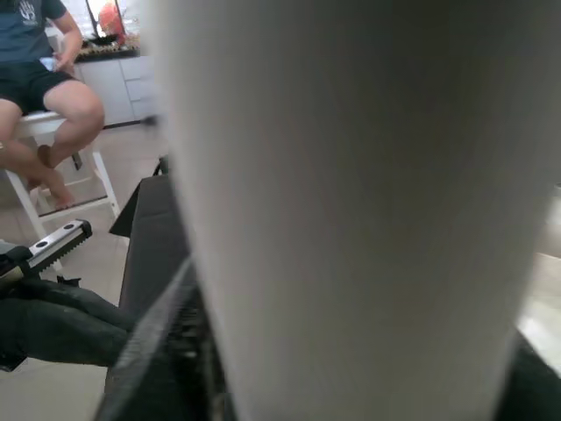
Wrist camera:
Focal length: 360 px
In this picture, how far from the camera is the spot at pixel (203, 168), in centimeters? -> I'd say 5.7 cm.
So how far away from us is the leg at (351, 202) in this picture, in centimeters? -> Somewhere near 4.8 cm.
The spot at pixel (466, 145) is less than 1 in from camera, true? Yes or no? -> No
